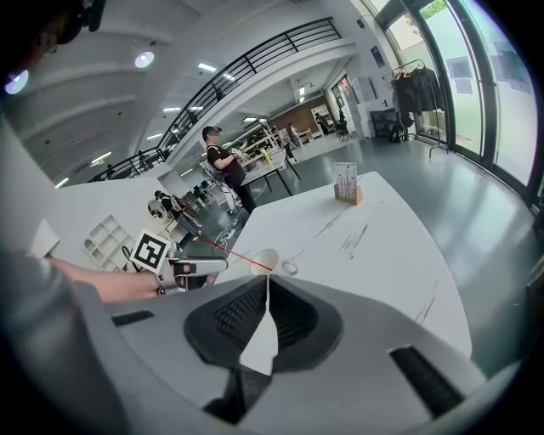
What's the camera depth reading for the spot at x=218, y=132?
About 156.5 centimeters
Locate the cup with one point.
x=263, y=260
